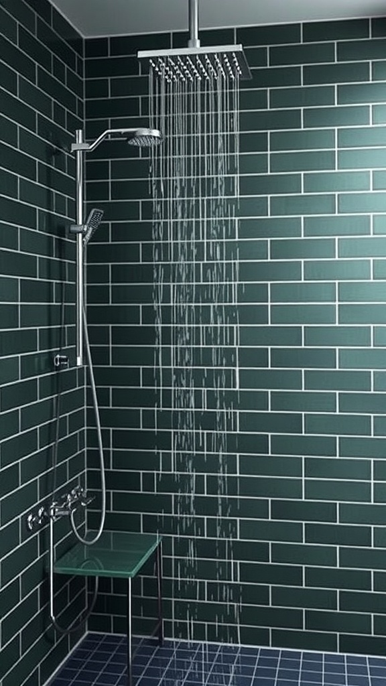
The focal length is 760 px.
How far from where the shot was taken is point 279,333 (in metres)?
3.08

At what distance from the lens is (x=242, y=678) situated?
286 centimetres

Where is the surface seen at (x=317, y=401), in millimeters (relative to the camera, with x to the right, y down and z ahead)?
(499, 234, 3047)

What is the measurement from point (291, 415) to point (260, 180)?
95 cm

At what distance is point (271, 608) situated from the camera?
3105 mm

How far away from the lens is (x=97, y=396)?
325cm

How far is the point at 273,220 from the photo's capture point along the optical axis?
10.1 ft

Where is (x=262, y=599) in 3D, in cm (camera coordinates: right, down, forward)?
(28, 105, 311)

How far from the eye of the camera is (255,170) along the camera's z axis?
3.08 m

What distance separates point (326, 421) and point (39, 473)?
1.13 meters

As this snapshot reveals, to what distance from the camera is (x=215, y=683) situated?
283cm

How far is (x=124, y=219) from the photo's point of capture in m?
3.20

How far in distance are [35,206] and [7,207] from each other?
238 millimetres

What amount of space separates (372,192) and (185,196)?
0.74 metres

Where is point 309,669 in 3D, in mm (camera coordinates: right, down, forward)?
(447, 1255, 2930)

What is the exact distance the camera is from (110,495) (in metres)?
3.25

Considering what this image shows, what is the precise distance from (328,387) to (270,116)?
111cm

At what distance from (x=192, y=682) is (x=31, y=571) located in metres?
0.75
